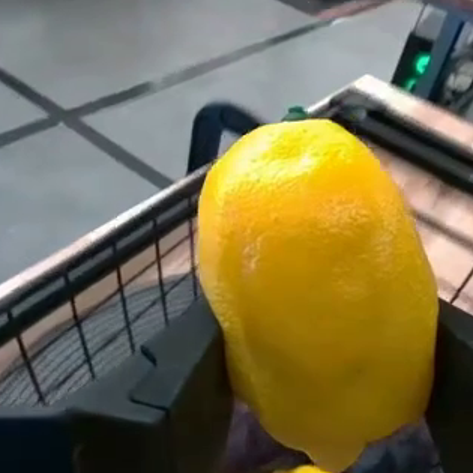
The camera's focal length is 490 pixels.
Operator: Can you estimate how wide the lemon at (x=317, y=289) actually is? Spell it out.
Robot: Four centimetres.
Operator: how long the lemon at (x=317, y=289) is? Spell it out.
Robot: Six centimetres.
Operator: What's the range from the camera to the lemon at (x=317, y=289)? Spell it out.
Robot: Eight centimetres.
